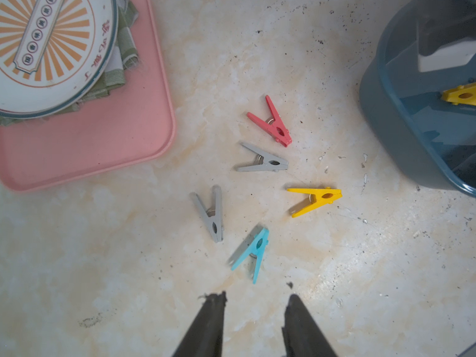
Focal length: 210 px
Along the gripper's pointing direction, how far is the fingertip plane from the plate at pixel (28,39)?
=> Around 213 millimetres to go.
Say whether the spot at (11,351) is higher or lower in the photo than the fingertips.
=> In the photo, the spot at (11,351) appears lower than the fingertips.
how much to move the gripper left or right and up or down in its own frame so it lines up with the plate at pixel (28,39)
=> The sideways and vertical offset from the gripper's axis to the plate at pixel (28,39) is 244 millimetres left and 116 millimetres up.
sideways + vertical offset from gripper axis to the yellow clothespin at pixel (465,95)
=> The in-plane displacement from the gripper axis to the yellow clothespin at pixel (465,95) amounts to 212 millimetres right and 68 millimetres up.
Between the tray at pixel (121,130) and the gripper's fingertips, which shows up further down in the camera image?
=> In the camera image, the gripper's fingertips appear further down.
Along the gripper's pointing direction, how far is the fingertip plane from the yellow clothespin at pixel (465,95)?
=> Around 152 millimetres to go.
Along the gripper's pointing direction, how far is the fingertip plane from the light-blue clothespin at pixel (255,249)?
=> Around 101 millimetres to go.
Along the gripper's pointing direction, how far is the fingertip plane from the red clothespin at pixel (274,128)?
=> Around 156 millimetres to go.
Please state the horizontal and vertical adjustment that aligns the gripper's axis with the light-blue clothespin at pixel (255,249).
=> The gripper should go 9 millimetres right and 69 millimetres down.
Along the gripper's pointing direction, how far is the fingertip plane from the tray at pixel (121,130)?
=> Around 177 millimetres to go.
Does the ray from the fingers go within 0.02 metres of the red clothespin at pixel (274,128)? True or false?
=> False
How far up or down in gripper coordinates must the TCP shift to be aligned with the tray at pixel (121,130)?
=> For the arm to point straight at the tray at pixel (121,130), its up/down shift in the tool frame is 28 millimetres up.
